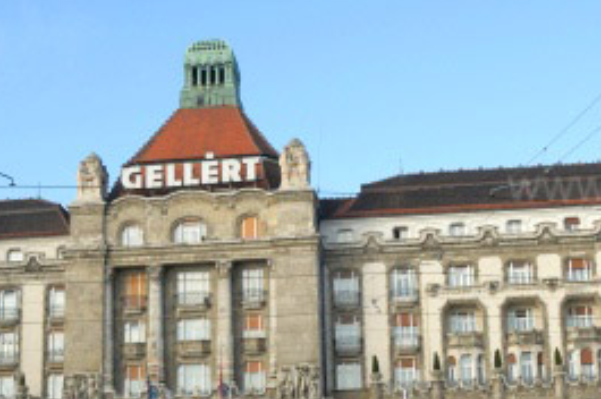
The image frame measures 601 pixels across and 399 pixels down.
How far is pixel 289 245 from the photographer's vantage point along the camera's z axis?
3021 inches

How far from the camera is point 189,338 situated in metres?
77.9

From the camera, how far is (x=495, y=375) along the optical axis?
74505 mm

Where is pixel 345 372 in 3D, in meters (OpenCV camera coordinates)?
(3.27, 12.60, 77.97)

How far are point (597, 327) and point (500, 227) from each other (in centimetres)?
1001

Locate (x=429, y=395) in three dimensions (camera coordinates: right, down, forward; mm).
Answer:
(8951, 13646, 74936)

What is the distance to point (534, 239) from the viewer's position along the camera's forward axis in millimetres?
78460

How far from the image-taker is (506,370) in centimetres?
7653

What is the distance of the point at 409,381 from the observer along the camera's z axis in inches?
3015

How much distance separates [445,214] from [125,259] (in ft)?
78.3

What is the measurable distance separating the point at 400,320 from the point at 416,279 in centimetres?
322

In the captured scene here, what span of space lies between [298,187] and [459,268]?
43.2 feet

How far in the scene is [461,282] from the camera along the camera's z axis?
78934 millimetres

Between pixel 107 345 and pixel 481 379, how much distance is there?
26.8m

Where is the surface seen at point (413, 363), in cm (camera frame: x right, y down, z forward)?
(816, 1190, 7801)

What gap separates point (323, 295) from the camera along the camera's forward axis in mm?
79100

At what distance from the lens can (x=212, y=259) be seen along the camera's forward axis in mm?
78066

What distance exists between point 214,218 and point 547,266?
24313 millimetres
